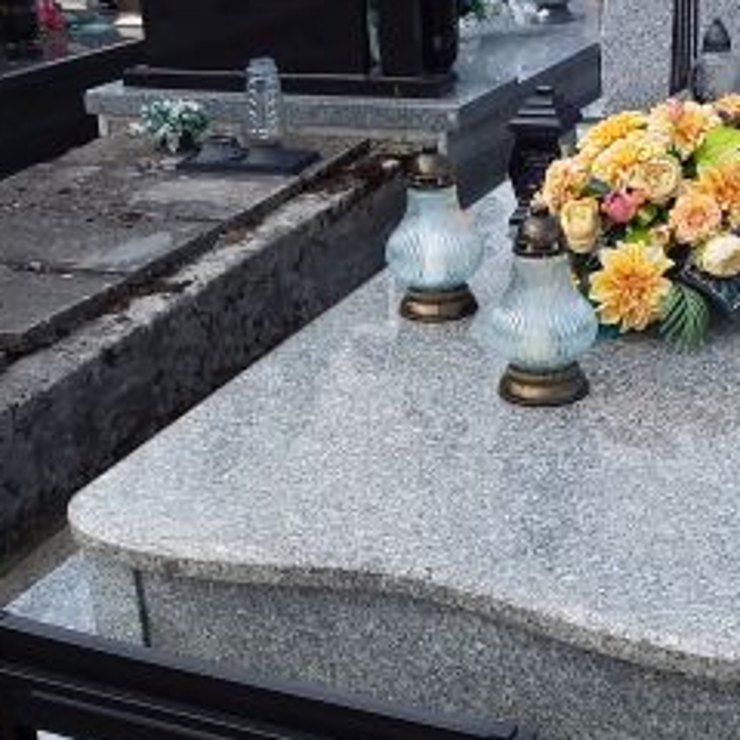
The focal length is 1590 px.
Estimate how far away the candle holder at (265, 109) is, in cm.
446.2
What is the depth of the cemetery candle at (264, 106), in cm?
446.2
